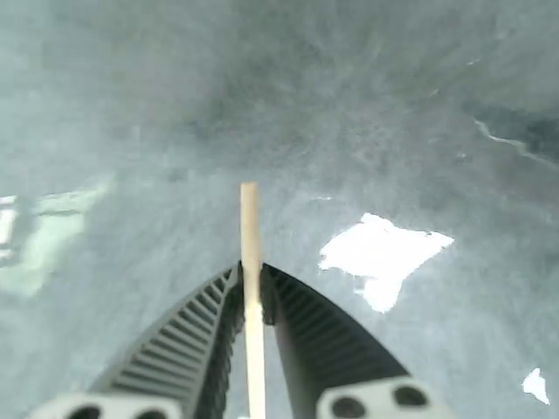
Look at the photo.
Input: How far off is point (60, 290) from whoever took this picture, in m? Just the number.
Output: 0.199
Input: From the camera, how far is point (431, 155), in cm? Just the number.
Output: 15.9
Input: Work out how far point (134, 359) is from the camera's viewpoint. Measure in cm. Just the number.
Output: 8.8
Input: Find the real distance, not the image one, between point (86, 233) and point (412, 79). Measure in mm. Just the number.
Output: 156
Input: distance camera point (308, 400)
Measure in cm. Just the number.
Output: 7.9
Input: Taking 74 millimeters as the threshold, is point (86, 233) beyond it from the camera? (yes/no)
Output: yes
